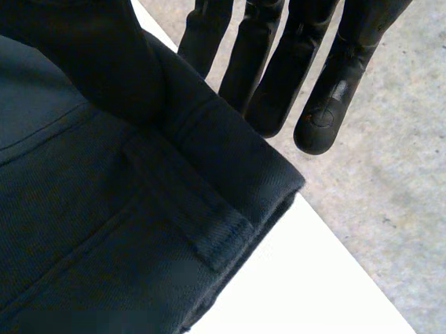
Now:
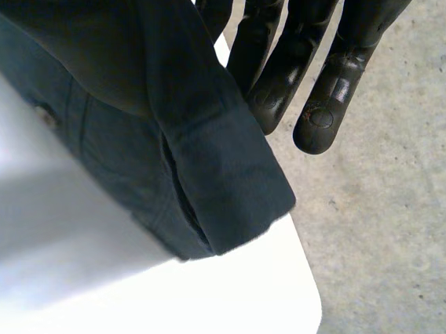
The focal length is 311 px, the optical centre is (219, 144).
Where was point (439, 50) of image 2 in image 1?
[434, 29]
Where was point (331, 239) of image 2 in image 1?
[402, 262]
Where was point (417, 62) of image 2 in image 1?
[416, 48]
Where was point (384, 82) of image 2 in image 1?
[390, 79]
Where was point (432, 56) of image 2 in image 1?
[429, 37]
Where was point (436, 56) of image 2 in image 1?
[434, 35]
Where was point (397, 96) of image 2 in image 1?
[410, 87]
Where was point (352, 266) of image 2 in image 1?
[440, 287]
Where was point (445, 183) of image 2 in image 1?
out of view
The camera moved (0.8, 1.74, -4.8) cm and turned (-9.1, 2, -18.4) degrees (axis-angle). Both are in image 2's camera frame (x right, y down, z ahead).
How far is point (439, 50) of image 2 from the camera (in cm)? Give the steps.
Same point in image 1: (434, 29)
Lens distortion: small
With the camera's turn undone = (434, 29) rotated by (9.1, -2, 18.4) degrees = (463, 51)
Parallax in x = 463 - 439 = 24 px
Pixels from centre = 463 - 219 = 244 px
Depth = (focal length * move right - pixels from centre * move ahead) / parallax = (311 * 0.8 - 244 * (-4.8)) / 24 = (248.8 - (-1171.2)) / 24 = 1420 / 24 = 59.2 cm
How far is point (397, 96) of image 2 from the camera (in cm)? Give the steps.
Same point in image 1: (410, 87)
Lens distortion: small
With the camera's turn undone = (410, 87) rotated by (9.1, -2, 18.4) degrees = (416, 100)
Parallax in x = 416 - 397 = 19 px
Pixels from centre = 416 - 219 = 197 px
Depth = (focal length * move right - pixels from centre * move ahead) / parallax = (311 * 0.8 - 197 * (-4.8)) / 19 = (248.8 - (-945.6)) / 19 = 1194.4 / 19 = 62.9 cm
